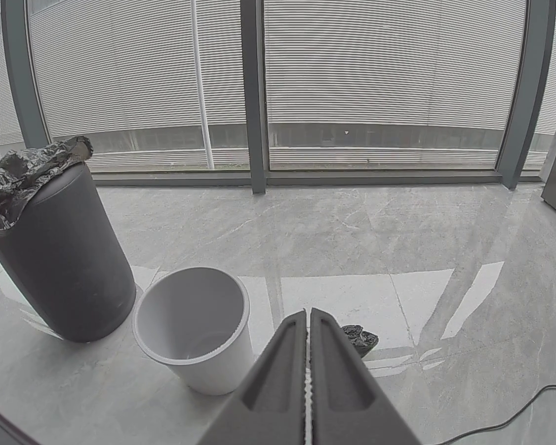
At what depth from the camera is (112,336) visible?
0.19 metres

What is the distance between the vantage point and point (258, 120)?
298 mm

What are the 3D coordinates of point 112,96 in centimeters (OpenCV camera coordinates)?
(-26.8, -18.7, 33.5)

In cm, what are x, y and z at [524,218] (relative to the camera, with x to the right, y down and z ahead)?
(34.0, 1.0, 26.2)

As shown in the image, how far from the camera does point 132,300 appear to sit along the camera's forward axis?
0.687 feet

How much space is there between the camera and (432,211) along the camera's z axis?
29.7cm

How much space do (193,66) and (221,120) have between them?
8.6cm

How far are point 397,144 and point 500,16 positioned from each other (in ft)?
0.86

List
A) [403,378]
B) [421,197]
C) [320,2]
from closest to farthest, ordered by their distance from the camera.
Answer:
[403,378]
[320,2]
[421,197]

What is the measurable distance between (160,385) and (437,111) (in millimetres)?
446

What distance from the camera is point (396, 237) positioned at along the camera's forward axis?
0.27 m

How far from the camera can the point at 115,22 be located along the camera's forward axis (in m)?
0.27

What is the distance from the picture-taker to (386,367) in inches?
6.33

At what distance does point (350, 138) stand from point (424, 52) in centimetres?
16.5

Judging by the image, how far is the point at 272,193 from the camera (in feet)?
1.15

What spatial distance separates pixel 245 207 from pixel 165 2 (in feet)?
0.99

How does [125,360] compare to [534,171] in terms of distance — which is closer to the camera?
[125,360]

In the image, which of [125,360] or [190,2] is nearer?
[125,360]

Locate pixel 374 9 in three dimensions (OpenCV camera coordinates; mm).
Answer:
(120, -268, 240)

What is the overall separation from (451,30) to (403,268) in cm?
32.5

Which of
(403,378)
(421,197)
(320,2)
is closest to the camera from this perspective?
(403,378)

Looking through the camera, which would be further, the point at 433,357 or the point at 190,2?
the point at 190,2

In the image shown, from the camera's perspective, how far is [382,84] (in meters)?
0.30
